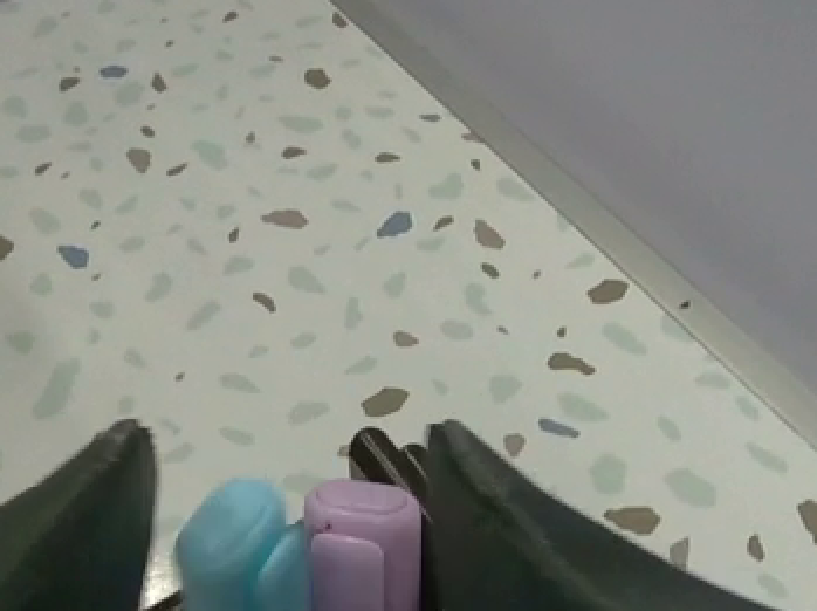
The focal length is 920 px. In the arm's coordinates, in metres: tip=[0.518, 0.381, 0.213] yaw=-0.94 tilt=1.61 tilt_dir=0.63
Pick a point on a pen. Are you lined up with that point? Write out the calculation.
Pen: pixel (242, 563)
Where the gripper would land if lowered straight down: (289, 514)
Offset right in the picture ≈ -0.007 m
Offset up in the picture ≈ -0.012 m
Picture right, in the arm's axes = (cos(yaw), sin(yaw)) = (cos(-0.94), sin(-0.94)) = (0.590, -0.808)
Picture up, in the arm's axes = (-sin(yaw), cos(yaw)) = (0.808, 0.590)
Move = offset right × picture right + offset up × picture up = -0.007 × (0.590, -0.808) + (-0.012) × (0.808, 0.590) = (-0.014, -0.001) m
Target = tip + move = (0.518, 0.381) + (-0.014, -0.001) = (0.504, 0.380) m
Length of the move = √((-0.014)² + (-0.001)²) = 0.014 m
Lined up (within 0.02 m)? 0.014 < 0.02, so yes
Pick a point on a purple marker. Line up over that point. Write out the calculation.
Purple marker: pixel (361, 527)
Where the gripper would land if lowered straight down: (289, 514)
Offset right in the picture ≈ 0.014 m
Offset up in the picture ≈ 0.004 m
Picture right, in the arm's axes = (cos(yaw), sin(yaw)) = (cos(-0.94), sin(-0.94)) = (0.590, -0.808)
Picture up, in the arm's axes = (-sin(yaw), cos(yaw)) = (0.808, 0.590)
Move = offset right × picture right + offset up × picture up = 0.014 × (0.590, -0.808) + 0.004 × (0.808, 0.590) = (0.011, -0.009) m
Target = tip + move = (0.518, 0.381) + (0.011, -0.009) = (0.529, 0.372) m
Length of the move = √(0.011² + (-0.009)²) = 0.014 m
Lined up already (within 0.02 m)? 0.014 < 0.02, so yes
